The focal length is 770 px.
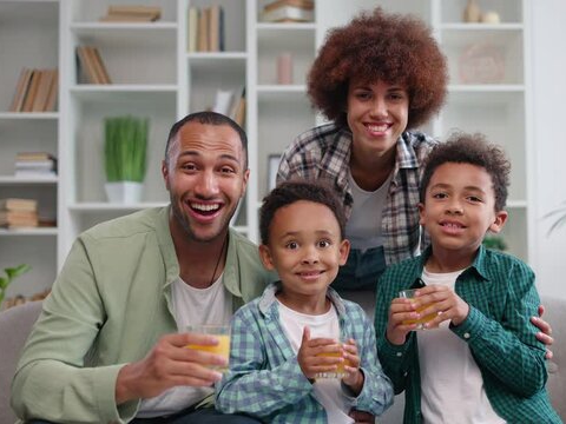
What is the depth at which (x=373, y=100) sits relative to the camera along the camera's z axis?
2362 mm

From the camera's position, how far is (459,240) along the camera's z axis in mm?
1885

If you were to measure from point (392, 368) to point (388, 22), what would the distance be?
3.85 feet

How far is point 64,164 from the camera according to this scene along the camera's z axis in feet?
14.8

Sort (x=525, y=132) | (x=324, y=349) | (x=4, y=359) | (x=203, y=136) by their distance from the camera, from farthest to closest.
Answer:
1. (x=525, y=132)
2. (x=4, y=359)
3. (x=203, y=136)
4. (x=324, y=349)

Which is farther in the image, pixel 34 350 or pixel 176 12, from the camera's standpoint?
pixel 176 12

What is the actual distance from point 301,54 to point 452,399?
3385 mm

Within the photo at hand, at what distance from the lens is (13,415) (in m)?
2.26

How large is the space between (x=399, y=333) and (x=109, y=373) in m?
0.65

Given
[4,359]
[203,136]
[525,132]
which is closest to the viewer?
[203,136]

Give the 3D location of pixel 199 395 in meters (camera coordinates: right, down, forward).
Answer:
(-0.20, 0.44, 1.87)

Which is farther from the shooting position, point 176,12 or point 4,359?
point 176,12

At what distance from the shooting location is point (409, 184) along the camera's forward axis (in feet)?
7.81

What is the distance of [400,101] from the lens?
2348 millimetres

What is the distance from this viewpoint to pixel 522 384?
1.80 m

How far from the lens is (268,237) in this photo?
1.97 m

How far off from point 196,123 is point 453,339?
844 mm

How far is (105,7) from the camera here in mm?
4910

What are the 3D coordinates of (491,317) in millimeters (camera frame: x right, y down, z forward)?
(521, 264, 1916)

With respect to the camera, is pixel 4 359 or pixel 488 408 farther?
pixel 4 359

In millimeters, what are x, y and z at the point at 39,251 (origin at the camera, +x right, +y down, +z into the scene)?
(-1513, 246, 4880)

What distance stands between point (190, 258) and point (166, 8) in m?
3.30

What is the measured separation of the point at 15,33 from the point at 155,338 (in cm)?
361
